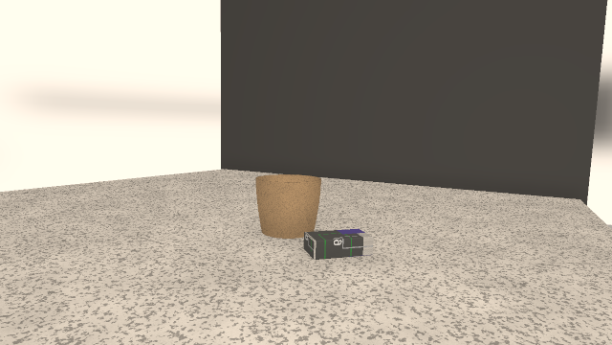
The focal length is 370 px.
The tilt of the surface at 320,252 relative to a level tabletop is 90 degrees.
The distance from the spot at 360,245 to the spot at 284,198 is 102 millimetres.
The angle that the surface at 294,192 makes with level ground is 87 degrees.
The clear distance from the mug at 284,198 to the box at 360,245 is 39 millimetres.
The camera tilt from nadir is 84 degrees.
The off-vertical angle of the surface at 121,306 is 90 degrees.
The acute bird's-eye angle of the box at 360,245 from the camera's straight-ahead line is 73 degrees.
